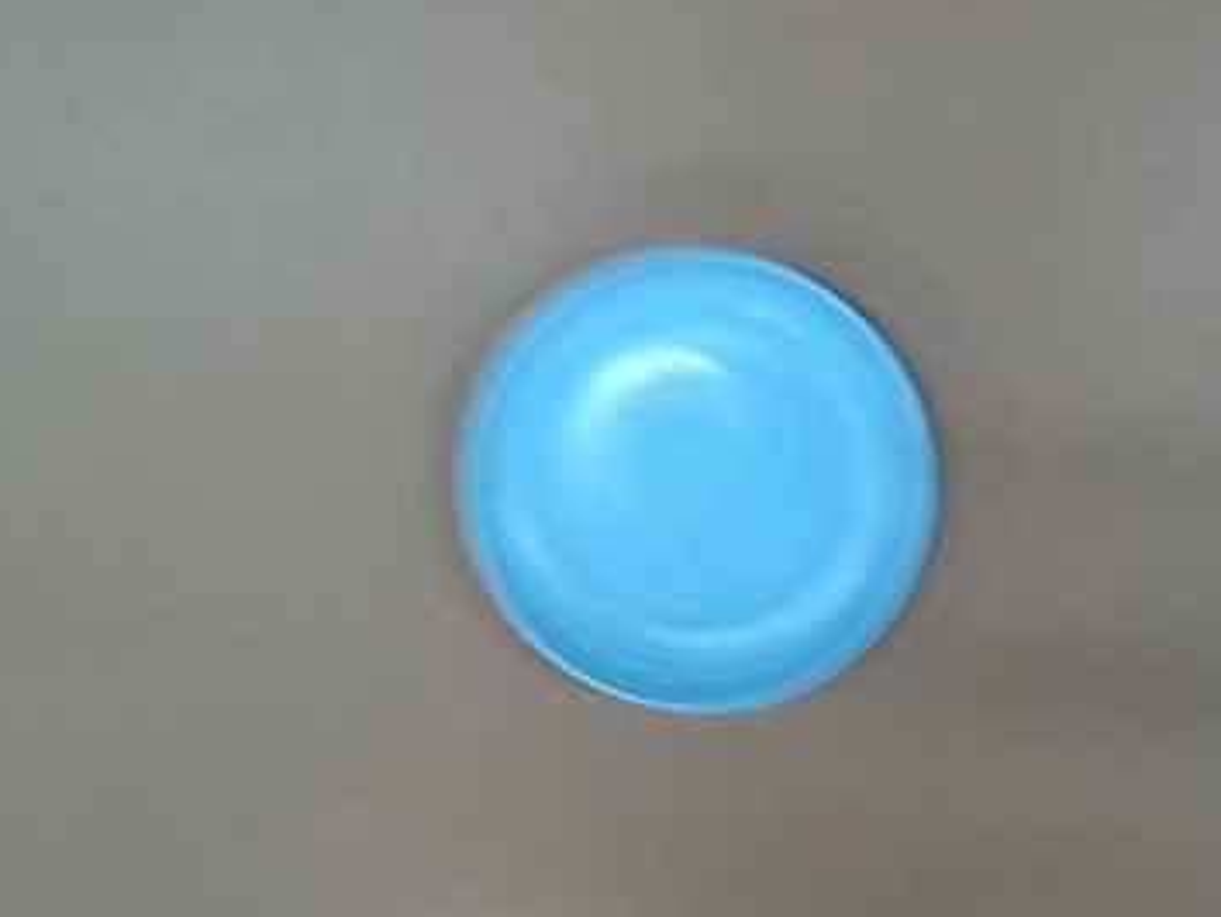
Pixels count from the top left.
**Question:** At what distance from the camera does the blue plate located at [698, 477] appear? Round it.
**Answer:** 59 centimetres

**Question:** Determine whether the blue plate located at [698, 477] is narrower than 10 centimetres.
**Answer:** No

